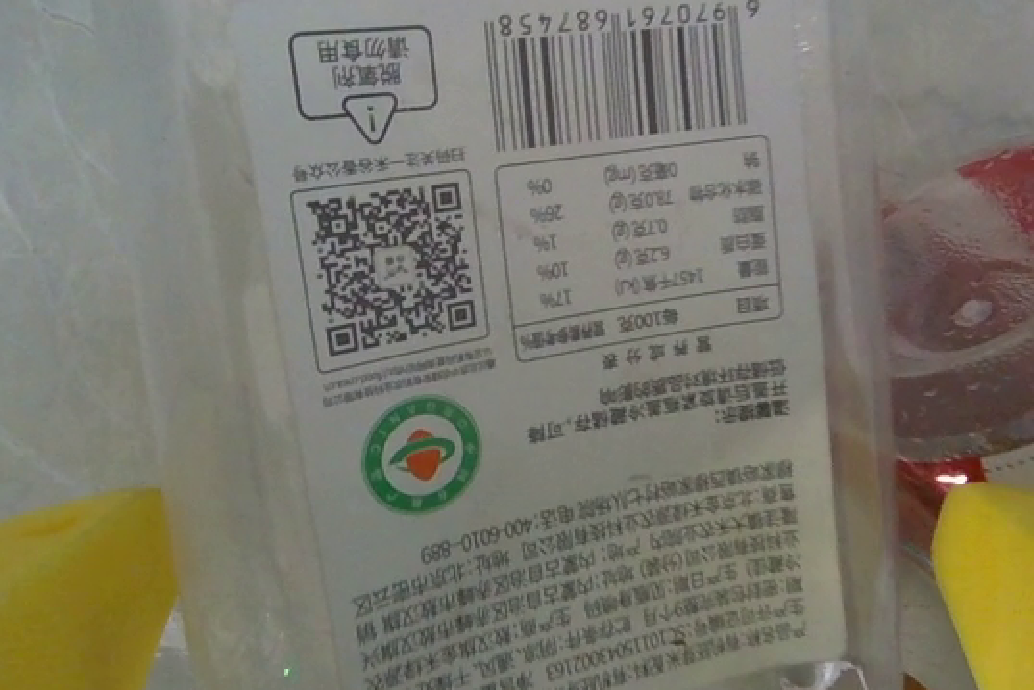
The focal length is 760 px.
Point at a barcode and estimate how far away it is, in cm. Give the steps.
Position in the image: (567, 89)
Opposite edges: (611, 18), (621, 137)
Apparent size = sqrt((621 - 611)**2 + (137 - 18)**2) = 119 px
Physical size ~ 1.3 cm
Depth = focal length * physical size / apparent size = 760 * 1.3 / 119 = 8.3 cm
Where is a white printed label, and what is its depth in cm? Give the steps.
Position in the image: (533, 191)
Opposite edges: (285, 358), (818, 322)
Apparent size = sqrt((818 - 285)**2 + (358 - 322)**2) = 534 px
Physical size ~ 5.9 cm
Depth = focal length * physical size / apparent size = 760 * 5.9 / 534 = 8.4 cm
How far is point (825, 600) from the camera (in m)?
0.09
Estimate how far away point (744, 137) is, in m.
0.09
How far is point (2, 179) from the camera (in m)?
0.11
